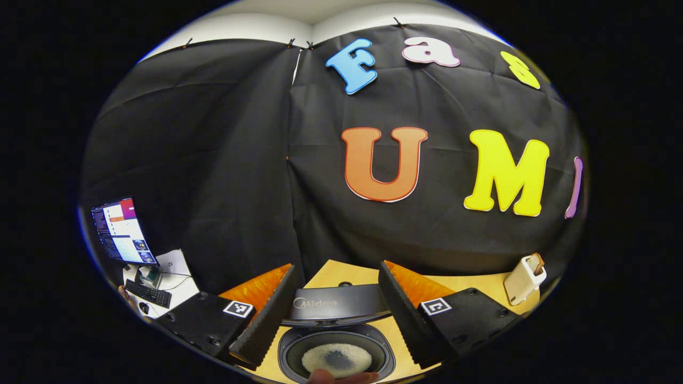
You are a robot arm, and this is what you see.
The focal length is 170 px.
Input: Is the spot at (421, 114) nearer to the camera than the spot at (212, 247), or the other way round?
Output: the spot at (421, 114)
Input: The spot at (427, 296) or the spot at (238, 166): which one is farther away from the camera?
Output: the spot at (238, 166)
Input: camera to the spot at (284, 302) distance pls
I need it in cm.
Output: ~9.3 centimeters
